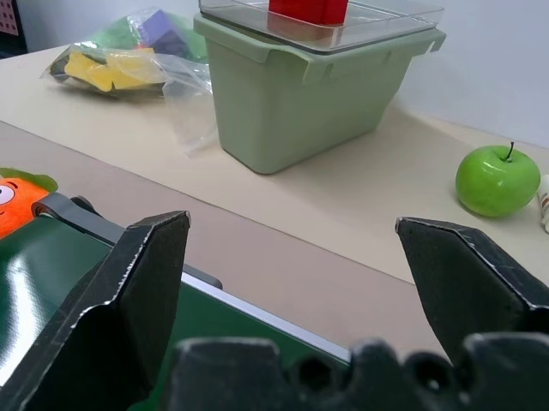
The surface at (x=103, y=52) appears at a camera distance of 18.8 inches.
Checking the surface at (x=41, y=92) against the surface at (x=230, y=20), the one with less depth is the surface at (x=230, y=20).
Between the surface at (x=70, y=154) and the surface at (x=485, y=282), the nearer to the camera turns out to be the surface at (x=485, y=282).
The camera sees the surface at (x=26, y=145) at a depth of 15.7 inches.
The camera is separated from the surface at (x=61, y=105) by 19.4 inches.
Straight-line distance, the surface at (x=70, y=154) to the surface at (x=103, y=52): 7.1 inches.
